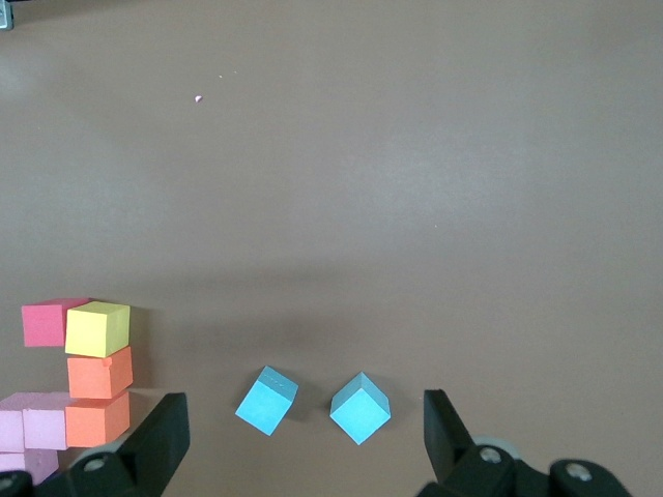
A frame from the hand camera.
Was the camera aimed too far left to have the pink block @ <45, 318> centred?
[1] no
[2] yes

1

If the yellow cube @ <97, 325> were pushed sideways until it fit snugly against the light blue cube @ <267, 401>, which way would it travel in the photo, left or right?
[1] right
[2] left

1

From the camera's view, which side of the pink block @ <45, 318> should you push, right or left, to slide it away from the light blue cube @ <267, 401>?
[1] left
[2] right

2

